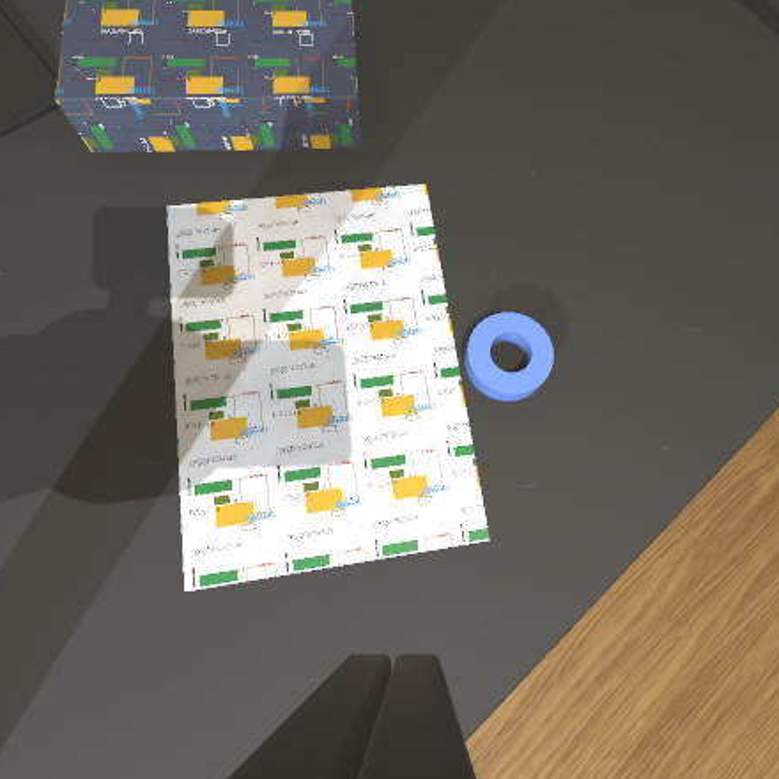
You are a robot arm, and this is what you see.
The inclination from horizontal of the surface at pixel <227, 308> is 0 degrees.
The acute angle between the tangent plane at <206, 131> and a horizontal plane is 90 degrees.
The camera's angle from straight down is 17 degrees.
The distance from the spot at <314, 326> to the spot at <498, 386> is 149 mm.
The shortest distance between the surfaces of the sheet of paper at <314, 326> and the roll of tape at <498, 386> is 5 mm.
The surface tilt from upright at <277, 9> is 90 degrees.
